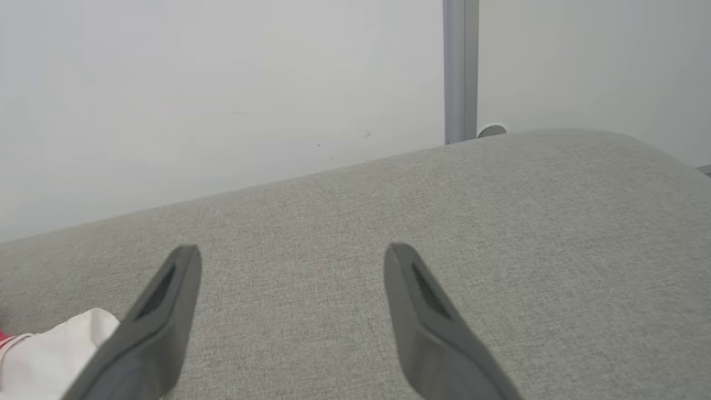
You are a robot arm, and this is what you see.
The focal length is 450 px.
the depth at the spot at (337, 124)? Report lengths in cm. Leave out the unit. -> 57.3
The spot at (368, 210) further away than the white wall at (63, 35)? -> Nope.
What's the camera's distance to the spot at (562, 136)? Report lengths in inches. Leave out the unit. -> 18.0
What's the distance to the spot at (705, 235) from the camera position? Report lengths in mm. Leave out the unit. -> 319
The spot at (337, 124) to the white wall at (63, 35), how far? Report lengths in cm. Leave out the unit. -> 32.8
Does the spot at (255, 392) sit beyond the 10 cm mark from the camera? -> Yep.
